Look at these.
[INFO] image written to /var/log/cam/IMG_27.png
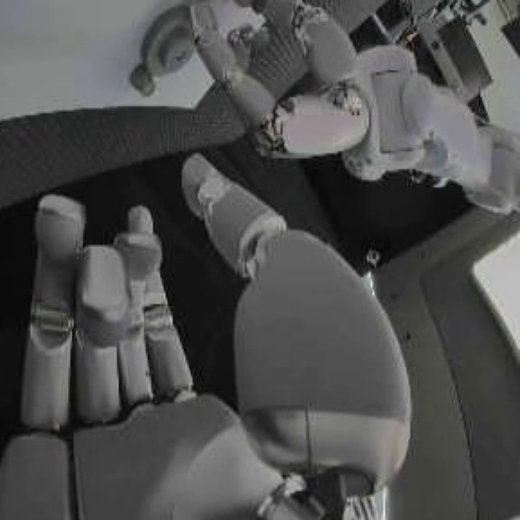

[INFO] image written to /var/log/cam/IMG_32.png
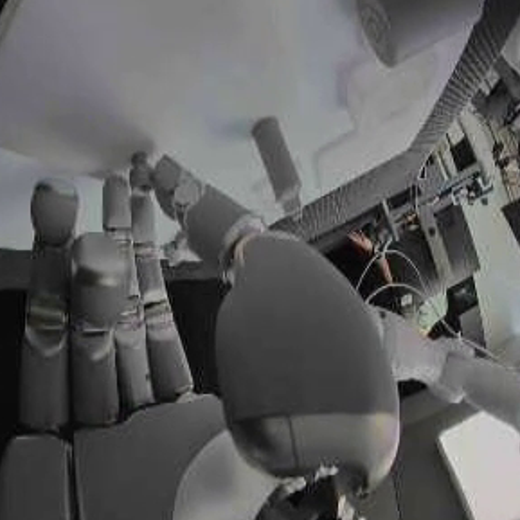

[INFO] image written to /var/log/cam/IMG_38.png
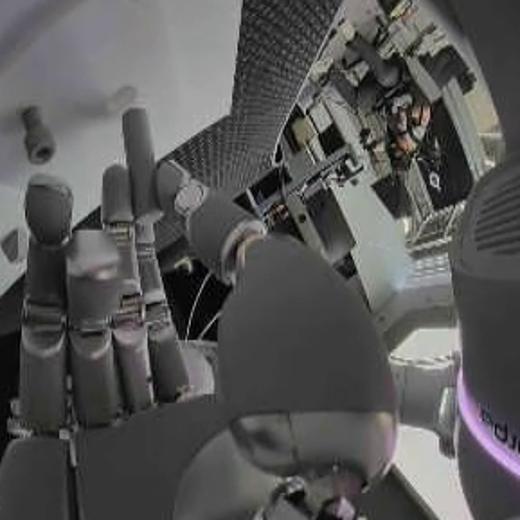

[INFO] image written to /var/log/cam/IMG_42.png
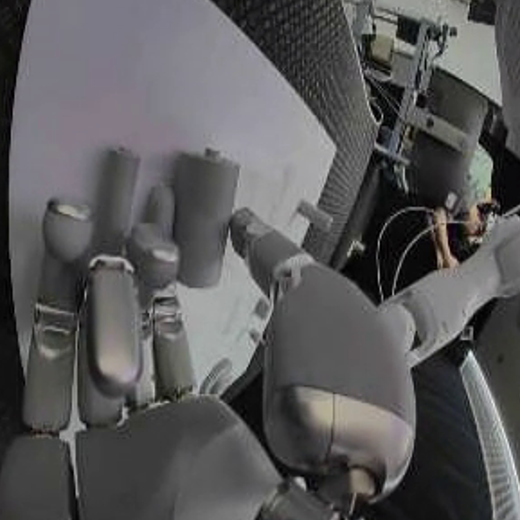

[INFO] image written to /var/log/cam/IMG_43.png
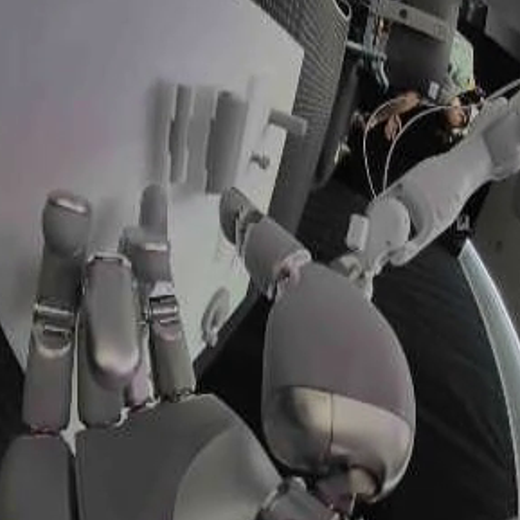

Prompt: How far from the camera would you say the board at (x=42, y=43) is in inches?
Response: That's 2.0 inches.

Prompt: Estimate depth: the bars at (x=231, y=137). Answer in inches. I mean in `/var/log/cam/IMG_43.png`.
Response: It's about 6.2 inches away.

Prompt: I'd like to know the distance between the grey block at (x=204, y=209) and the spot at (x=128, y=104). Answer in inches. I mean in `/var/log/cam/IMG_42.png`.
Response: ~2.3 inches

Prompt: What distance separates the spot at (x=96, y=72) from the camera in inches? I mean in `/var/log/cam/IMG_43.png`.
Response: 3.1 inches, roughly.

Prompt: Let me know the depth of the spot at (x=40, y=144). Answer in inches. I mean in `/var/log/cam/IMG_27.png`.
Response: I'd say 5.7 inches.

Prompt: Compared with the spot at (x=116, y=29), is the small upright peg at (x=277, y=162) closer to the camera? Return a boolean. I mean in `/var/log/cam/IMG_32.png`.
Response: false

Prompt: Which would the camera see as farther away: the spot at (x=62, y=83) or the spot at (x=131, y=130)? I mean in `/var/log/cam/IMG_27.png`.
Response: The spot at (x=131, y=130), by depth.

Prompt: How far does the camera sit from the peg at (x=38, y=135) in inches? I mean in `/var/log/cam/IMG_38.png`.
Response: Depth: 2.6 inches.

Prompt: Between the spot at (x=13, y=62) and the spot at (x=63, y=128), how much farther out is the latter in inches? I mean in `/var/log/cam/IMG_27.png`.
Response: Just about 3.4 inches.

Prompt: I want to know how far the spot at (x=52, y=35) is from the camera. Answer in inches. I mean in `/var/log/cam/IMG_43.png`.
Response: Its depth is about 2.1 inches.

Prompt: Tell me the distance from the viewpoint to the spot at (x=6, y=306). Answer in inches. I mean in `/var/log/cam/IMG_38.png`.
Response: Roughly 8.5 inches from the viewpoint.

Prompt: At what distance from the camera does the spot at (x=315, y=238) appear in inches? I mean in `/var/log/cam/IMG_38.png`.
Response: Estimated at 50.1 inches.

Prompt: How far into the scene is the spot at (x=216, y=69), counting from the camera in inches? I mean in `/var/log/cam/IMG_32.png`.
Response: It's about 3.7 inches away.

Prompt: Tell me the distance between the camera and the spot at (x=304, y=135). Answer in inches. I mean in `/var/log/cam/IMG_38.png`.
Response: The spot at (x=304, y=135) sits about 55.5 inches away.

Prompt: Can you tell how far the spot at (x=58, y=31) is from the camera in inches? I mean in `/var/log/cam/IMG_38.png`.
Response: About 2.1 inches.

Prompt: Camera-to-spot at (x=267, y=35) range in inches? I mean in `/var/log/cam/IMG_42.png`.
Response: 5.6 inches, roughly.

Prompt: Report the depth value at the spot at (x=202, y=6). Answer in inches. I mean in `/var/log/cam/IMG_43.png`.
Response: 4.7 inches or so.

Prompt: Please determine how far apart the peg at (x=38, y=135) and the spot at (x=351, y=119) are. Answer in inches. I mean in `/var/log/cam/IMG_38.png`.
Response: Just about 131.8 inches.

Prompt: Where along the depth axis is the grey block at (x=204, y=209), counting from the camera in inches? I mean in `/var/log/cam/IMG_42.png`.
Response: 5.0 inches or so.

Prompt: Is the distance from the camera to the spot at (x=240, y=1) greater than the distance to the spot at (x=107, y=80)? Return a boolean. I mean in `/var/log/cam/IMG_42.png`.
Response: true

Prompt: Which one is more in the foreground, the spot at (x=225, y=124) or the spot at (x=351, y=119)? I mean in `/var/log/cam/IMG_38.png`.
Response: The spot at (x=225, y=124), it seems.

